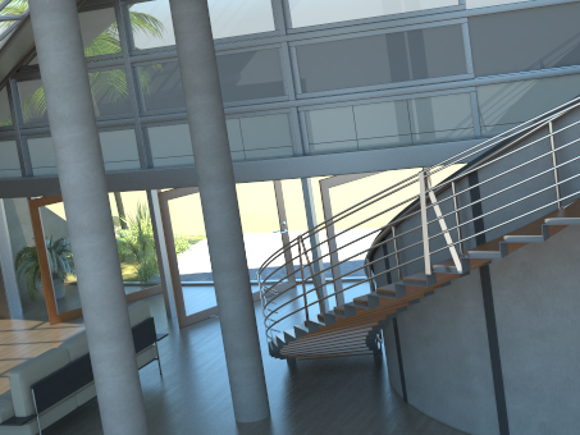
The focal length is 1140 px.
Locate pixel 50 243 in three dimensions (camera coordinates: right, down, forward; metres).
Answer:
(-3.68, 0.40, 17.57)

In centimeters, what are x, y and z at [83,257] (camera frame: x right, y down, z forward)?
(-171, 33, 951)

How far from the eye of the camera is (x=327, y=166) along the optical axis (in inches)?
593

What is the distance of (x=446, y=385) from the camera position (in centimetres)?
1090

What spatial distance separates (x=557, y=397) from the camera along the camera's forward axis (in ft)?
32.1

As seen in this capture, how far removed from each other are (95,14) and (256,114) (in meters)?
2.97

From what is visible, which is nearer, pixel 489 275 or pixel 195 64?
pixel 489 275

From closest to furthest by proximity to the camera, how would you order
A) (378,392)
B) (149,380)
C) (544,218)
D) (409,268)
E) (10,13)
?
(544,218)
(409,268)
(378,392)
(149,380)
(10,13)

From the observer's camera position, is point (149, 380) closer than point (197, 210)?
Yes

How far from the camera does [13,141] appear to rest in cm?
1796

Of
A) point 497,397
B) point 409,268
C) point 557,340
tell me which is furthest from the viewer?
point 409,268

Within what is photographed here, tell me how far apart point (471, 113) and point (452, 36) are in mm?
1014

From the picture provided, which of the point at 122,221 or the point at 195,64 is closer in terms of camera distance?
the point at 195,64

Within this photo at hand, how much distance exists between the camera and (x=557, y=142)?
9232mm

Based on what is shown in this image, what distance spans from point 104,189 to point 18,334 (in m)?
8.49

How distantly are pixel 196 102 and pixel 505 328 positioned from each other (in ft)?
12.5

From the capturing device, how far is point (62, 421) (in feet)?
42.4

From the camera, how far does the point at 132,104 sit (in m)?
16.5

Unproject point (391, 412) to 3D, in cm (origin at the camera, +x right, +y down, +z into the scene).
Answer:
(103, 199, 1162)

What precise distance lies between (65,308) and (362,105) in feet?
19.7

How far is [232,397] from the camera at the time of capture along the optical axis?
12048mm

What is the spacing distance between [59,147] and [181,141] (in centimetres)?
691

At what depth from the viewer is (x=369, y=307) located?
9.40m
